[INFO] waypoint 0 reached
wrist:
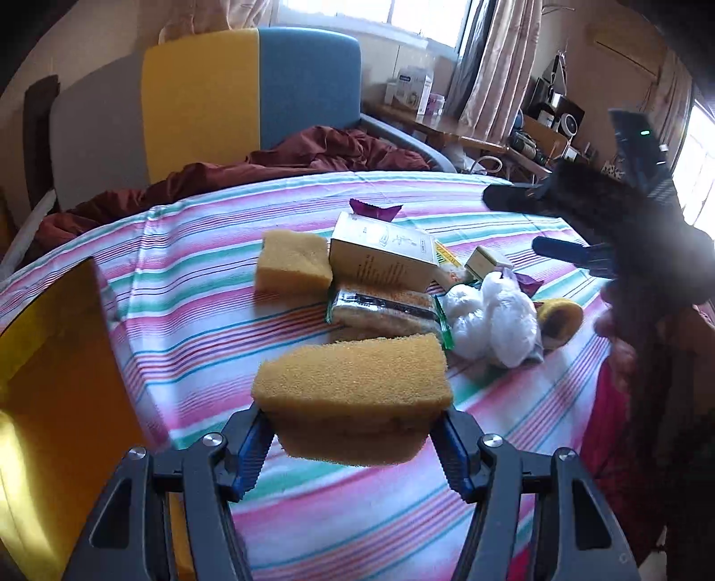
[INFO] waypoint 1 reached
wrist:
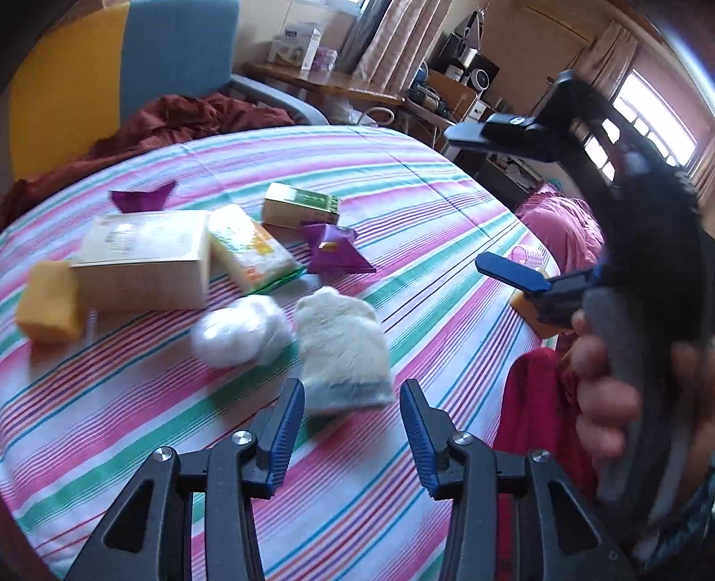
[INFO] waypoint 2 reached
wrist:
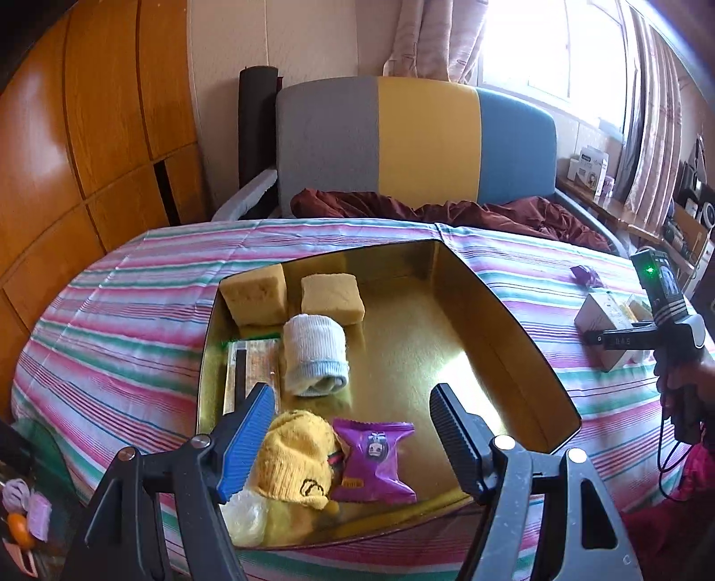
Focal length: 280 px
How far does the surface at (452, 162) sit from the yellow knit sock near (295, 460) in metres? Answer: about 1.001m
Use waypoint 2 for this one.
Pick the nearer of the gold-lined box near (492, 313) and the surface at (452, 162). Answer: the gold-lined box near (492, 313)
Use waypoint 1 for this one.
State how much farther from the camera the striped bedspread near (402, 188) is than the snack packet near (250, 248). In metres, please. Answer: about 0.184m
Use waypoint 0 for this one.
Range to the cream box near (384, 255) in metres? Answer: about 0.231m
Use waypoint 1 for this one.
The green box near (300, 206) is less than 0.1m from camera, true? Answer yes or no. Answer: no
